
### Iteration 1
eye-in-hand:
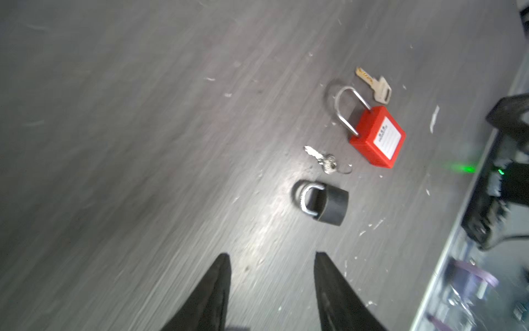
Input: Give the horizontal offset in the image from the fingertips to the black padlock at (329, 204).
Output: right 0.054 m

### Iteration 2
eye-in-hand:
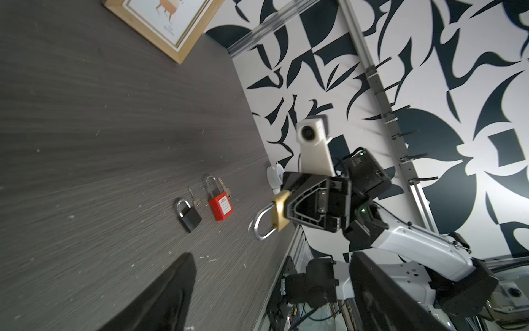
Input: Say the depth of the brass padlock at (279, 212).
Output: 0.191 m
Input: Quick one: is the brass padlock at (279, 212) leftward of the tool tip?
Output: no

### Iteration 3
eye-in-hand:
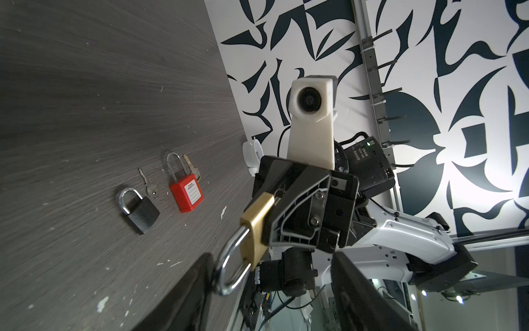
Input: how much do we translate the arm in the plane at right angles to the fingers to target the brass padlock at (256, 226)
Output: left 0.007 m, up 0.014 m

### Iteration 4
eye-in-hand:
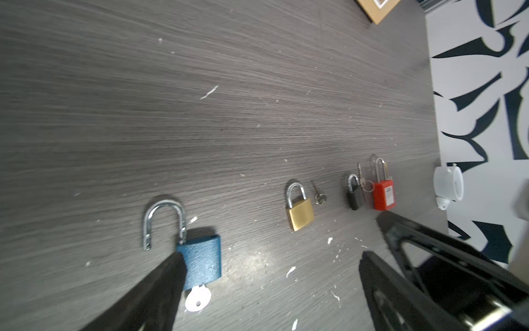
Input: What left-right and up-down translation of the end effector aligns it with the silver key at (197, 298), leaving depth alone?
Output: left 0.064 m, down 0.088 m
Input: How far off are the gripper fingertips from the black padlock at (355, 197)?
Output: 0.237 m
